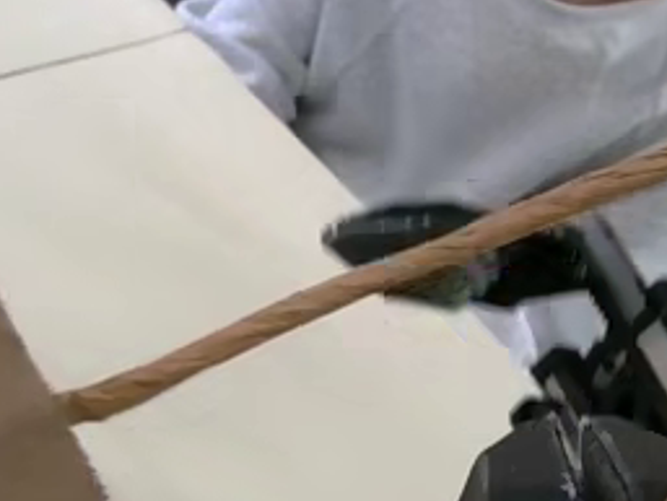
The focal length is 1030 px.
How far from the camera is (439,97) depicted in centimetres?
85.4

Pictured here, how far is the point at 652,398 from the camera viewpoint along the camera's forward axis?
0.917 feet

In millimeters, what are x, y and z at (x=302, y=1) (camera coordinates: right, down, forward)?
(-24, -212, 926)

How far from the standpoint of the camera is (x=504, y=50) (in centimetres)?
82.1

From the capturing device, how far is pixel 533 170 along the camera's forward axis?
82.0 centimetres

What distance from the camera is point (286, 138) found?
28.17 inches

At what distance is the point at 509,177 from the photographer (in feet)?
2.712

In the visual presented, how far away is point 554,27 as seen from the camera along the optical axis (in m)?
0.802

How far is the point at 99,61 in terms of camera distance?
59.6cm

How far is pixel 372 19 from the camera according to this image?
88.9 centimetres
